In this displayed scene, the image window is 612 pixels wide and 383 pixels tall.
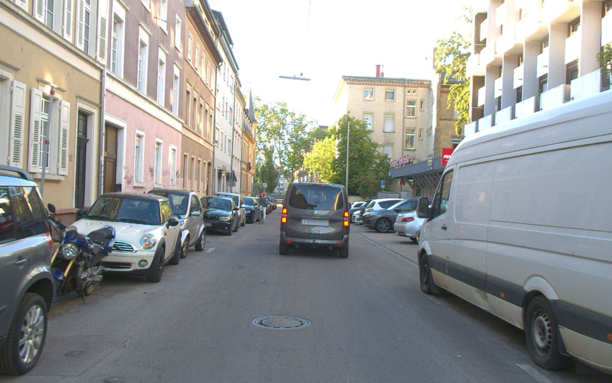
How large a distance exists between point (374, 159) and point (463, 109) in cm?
1234

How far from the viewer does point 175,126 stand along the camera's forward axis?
93.2 ft

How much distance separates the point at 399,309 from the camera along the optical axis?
8.07 meters

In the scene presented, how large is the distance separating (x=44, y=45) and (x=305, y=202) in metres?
7.17

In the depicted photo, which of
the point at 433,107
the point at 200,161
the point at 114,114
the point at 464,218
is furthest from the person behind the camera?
the point at 433,107

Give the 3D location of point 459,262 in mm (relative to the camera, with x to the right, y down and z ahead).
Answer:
(2207, 966, 8159)

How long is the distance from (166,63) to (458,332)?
2226 cm

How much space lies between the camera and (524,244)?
239 inches

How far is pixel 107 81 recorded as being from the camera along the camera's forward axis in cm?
1797

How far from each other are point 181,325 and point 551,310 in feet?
13.0

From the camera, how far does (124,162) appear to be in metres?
20.2

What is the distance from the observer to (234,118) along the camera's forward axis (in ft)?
185

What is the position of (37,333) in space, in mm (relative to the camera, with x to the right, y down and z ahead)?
(-2294, 1153, 4880)

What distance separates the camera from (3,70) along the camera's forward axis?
11.6 m

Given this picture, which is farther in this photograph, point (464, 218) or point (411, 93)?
point (411, 93)

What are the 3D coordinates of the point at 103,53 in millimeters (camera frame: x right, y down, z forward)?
(-6155, -3985, 17338)

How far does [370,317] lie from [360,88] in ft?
203

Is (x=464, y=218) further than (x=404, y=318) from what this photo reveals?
Yes

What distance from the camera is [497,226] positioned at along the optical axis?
22.4ft

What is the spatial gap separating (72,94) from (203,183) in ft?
77.0

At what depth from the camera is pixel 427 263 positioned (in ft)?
32.6

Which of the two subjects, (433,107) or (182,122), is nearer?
(182,122)

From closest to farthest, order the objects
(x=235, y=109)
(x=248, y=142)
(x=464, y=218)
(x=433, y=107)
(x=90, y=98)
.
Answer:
(x=464, y=218) < (x=90, y=98) < (x=235, y=109) < (x=433, y=107) < (x=248, y=142)
